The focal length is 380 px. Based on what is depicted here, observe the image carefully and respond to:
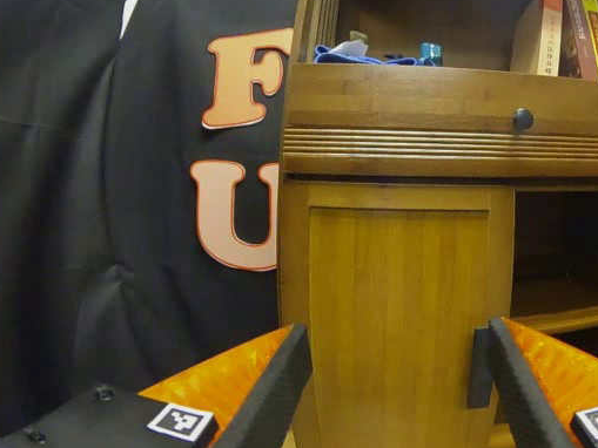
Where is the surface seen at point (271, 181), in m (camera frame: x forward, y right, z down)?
(0.966, -0.071, -0.122)

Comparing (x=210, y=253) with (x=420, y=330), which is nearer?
(x=420, y=330)

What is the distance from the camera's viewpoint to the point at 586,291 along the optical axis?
54.0 centimetres

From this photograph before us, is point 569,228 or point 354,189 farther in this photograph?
point 569,228

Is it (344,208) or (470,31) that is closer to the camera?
(344,208)

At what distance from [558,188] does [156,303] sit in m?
1.025

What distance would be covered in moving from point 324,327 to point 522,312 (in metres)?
0.309

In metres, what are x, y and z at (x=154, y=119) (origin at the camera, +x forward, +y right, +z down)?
(1.012, -0.439, -0.319)

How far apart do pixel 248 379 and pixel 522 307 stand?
0.550m

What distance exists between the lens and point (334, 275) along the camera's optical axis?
440 millimetres

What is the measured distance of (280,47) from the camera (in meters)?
0.948

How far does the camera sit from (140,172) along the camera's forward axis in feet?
3.288

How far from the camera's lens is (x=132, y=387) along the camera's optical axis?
0.912m

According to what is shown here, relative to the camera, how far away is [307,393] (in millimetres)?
462

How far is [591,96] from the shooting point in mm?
346

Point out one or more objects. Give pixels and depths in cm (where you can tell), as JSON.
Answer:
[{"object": "blue cloth", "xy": [397, 61]}, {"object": "brown wooden double-door shoe cabinet", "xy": [479, 134], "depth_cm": 38.3}]

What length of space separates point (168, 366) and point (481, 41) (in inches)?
51.63

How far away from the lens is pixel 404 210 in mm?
417
